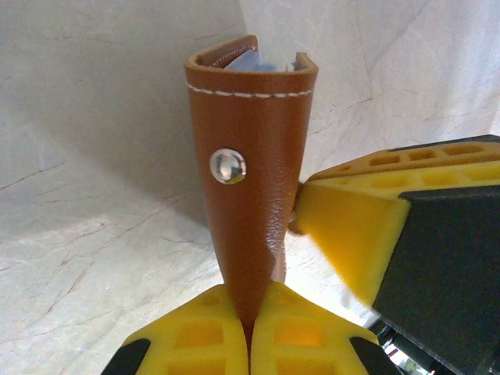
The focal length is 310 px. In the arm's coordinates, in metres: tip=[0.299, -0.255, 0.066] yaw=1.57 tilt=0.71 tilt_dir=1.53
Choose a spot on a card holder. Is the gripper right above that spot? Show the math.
Card holder: pixel (250, 195)
Spot straight below the gripper: (171, 234)
Offset right in the image ≈ -0.008 m (as if seen from straight overhead; perspective puts the point's pixel right of the landing spot)
Offset up in the image ≈ 0.045 m
Image right, in the arm's axes = (cos(yaw), sin(yaw)) = (cos(1.57), sin(1.57)) = (0.001, 1.000)
Image up, in the arm's axes = (-sin(yaw), cos(yaw)) = (-1.000, 0.001)
Move = offset right × image right + offset up × image up = -0.008 × (0.001, 1.000) + 0.045 × (-1.000, 0.001) = (-0.045, -0.008) m
New position = tip + move = (0.299, -0.255) + (-0.045, -0.008) = (0.254, -0.263) m
Distance to move = √((-0.045)² + (-0.008)²) = 0.046 m
Lined up (within 0.02 m)? 0.046 ≥ 0.02, so no
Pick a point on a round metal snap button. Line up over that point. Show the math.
Round metal snap button: pixel (227, 166)
Spot straight below the gripper: (171, 234)
Offset right in the image ≈ -0.011 m (as if seen from straight overhead; perspective puts the point's pixel right of the landing spot)
Offset up in the image ≈ 0.051 m
Image right, in the arm's axes = (cos(yaw), sin(yaw)) = (cos(1.57), sin(1.57)) = (0.001, 1.000)
Image up, in the arm's axes = (-sin(yaw), cos(yaw)) = (-1.000, 0.001)
Move = offset right × image right + offset up × image up = -0.011 × (0.001, 1.000) + 0.051 × (-1.000, 0.001) = (-0.051, -0.011) m
New position = tip + move = (0.299, -0.255) + (-0.051, -0.011) = (0.248, -0.266) m
Distance to move = √((-0.051)² + (-0.011)²) = 0.052 m
Lined up to begin with (within 0.02 m)? 0.052 ≥ 0.02, so no
